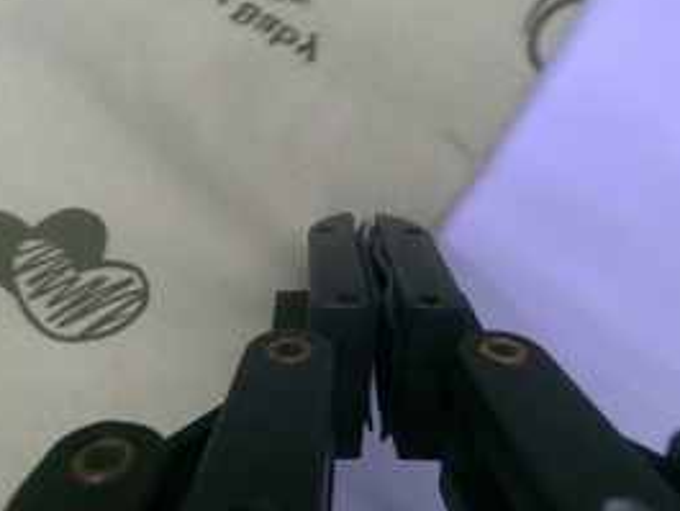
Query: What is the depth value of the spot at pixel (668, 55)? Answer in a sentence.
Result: From the viewpoint of this photo, the spot at pixel (668, 55) is 126 mm away.
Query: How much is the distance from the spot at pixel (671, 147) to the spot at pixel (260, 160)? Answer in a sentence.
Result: The actual distance between the spot at pixel (671, 147) and the spot at pixel (260, 160) is close to 88 mm.
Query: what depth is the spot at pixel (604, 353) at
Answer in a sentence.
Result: In camera coordinates, the spot at pixel (604, 353) has a depth of 98 mm.
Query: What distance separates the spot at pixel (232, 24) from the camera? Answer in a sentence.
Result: From the viewpoint of this photo, the spot at pixel (232, 24) is 120 mm away.
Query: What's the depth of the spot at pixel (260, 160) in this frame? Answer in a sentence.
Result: Looking through the camera, the spot at pixel (260, 160) is about 115 mm away.
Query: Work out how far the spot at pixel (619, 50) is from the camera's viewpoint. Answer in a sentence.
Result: From the viewpoint of this photo, the spot at pixel (619, 50) is 125 mm away.
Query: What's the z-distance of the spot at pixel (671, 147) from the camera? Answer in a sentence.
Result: The estimated depth of the spot at pixel (671, 147) from the camera is 121 mm.
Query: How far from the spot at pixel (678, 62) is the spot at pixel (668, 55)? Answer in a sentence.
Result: A straight line from the spot at pixel (668, 55) to the spot at pixel (678, 62) would be 3 mm long.
